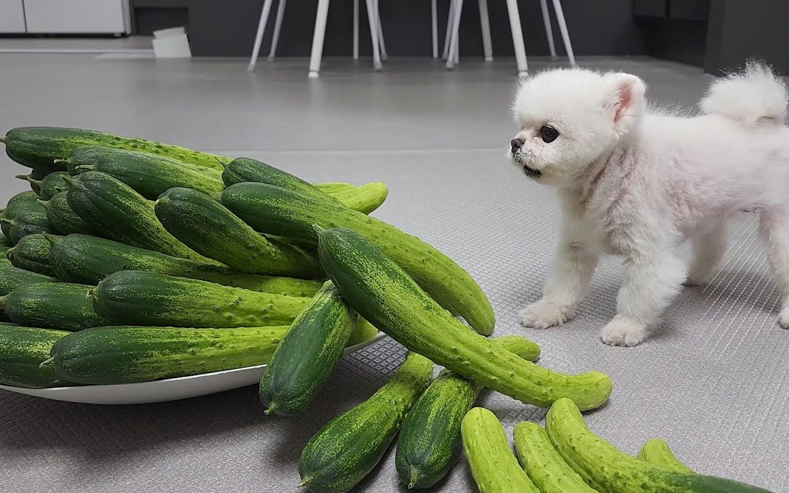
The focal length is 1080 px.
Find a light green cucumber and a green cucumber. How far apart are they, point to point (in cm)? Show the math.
Light green cucumber: pixel (379, 233), depth ≈ 78.4 cm
Green cucumber: pixel (441, 327), depth ≈ 71.7 cm
Difference in the image plane ≈ 7.7 cm
Depth difference = 78.4 - 71.7 = 6.7 cm
Total distance = √(difference in the image plane² + depth difference²) = √(7.7² + 6.7²) = 10.2 cm
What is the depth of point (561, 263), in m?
0.91
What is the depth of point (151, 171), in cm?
78.9
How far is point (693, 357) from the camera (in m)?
0.83
